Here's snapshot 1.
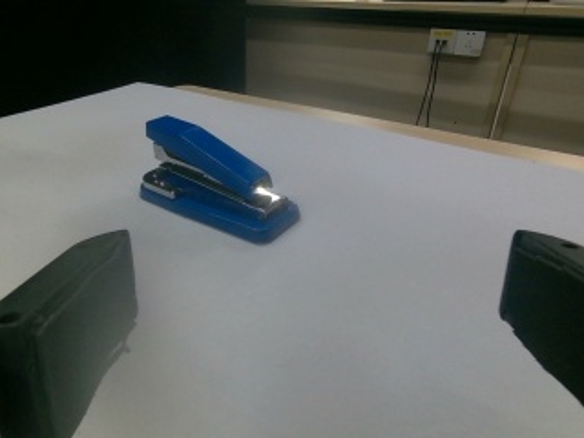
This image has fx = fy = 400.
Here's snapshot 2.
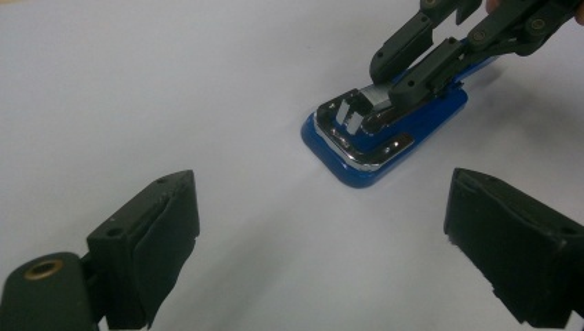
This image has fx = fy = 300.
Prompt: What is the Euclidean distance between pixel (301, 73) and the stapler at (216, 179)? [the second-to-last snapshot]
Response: 150 cm

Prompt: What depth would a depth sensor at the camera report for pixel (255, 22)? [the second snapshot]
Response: The depth is 25 cm.

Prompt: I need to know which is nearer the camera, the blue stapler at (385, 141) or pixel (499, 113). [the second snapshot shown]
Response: The blue stapler at (385, 141) is the nearer one.

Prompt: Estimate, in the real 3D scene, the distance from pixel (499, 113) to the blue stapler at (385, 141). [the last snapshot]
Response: Looks like 13 cm.

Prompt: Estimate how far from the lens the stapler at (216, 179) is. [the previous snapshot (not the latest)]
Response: 28 cm, roughly.

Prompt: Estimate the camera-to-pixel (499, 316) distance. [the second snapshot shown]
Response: It's 15 cm away.

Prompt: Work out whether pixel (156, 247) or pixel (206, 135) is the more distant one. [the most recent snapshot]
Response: Looks like pixel (206, 135).

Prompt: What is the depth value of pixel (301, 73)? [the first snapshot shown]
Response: I'd estimate 166 cm.

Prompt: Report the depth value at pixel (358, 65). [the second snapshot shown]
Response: It's roughly 24 cm from the lens.

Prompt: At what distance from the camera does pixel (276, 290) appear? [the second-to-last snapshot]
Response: I'd say 23 cm.

